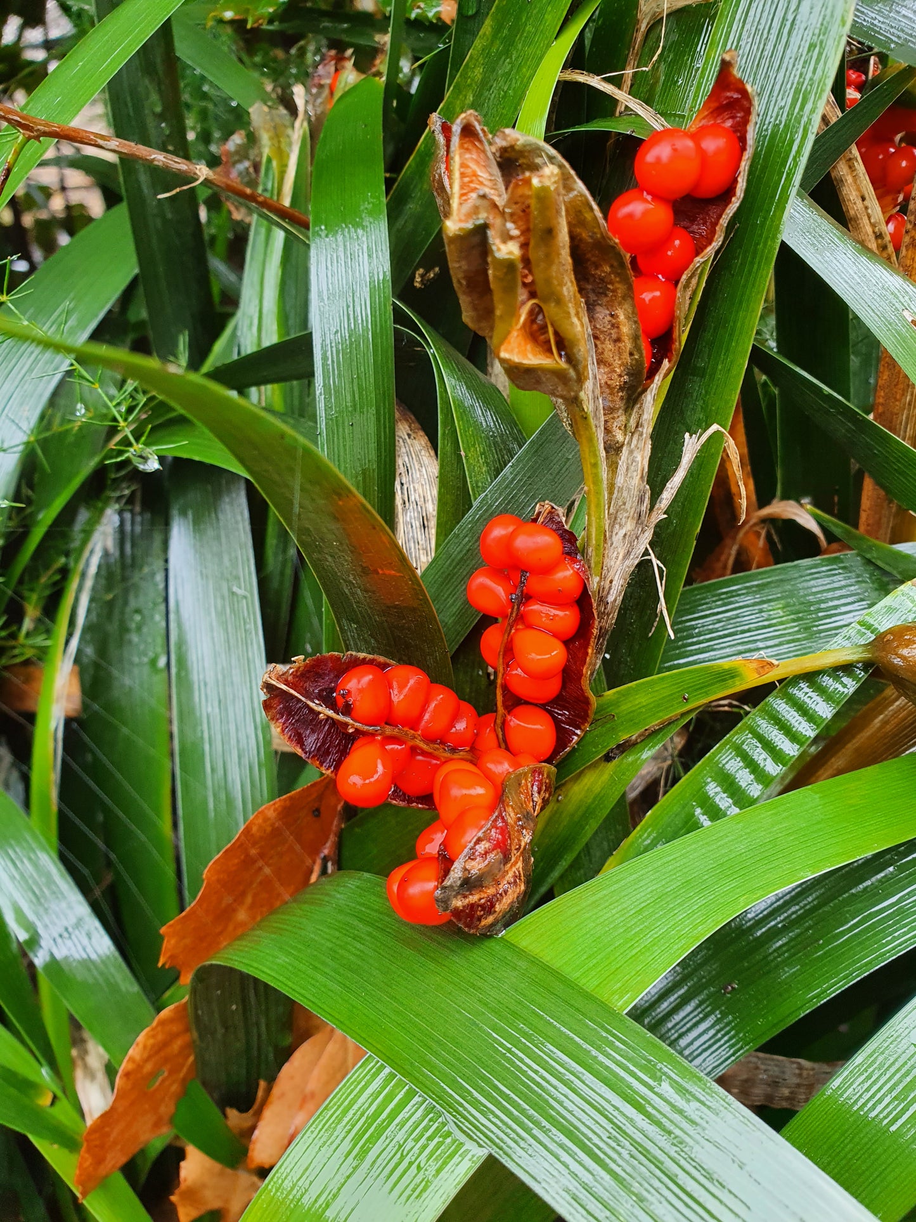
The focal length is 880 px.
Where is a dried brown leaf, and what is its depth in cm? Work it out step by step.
Pixel: (257, 872)
Edge pixels: (166, 966), (335, 787)
Apparent span = √((335 - 166)² + (966 - 787)²) = 246 px
Actual span ≈ 4.2 cm
Depth = focal length × actual span / apparent span = 880 × 4.2 / 246 = 15.0 cm
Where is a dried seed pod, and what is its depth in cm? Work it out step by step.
Pixel: (328, 722)
Edge pixels: (264, 676), (430, 798)
Apparent span = √((430 - 264)² + (798 - 676)²) = 206 px
Actual span ≈ 3.0 cm
Depth = focal length × actual span / apparent span = 880 × 3.0 / 206 = 12.8 cm
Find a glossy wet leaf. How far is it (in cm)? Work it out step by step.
Pixel: (355, 299)
Edge pixels: (346, 93), (361, 645)
Apparent span = √((361 - 346)² + (645 - 93)²) = 552 px
Actual span ≈ 9.8 cm
Depth = focal length × actual span / apparent span = 880 × 9.8 / 552 = 15.6 cm
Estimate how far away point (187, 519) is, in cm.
20.3
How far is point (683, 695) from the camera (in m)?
0.131
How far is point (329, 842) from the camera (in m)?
0.157
